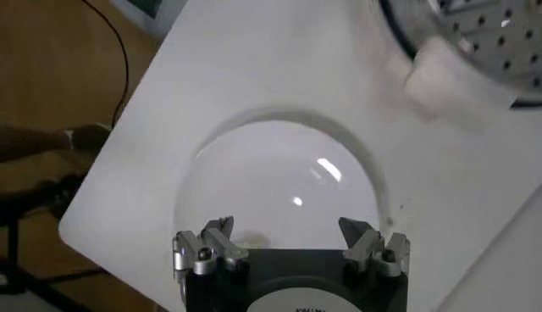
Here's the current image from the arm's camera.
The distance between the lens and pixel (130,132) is 43.7cm.
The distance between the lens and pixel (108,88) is 116.8cm.
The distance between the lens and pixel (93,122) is 119.3cm.
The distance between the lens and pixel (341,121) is 42.1cm.
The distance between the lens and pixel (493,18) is 25.9cm.
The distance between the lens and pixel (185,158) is 43.9cm.
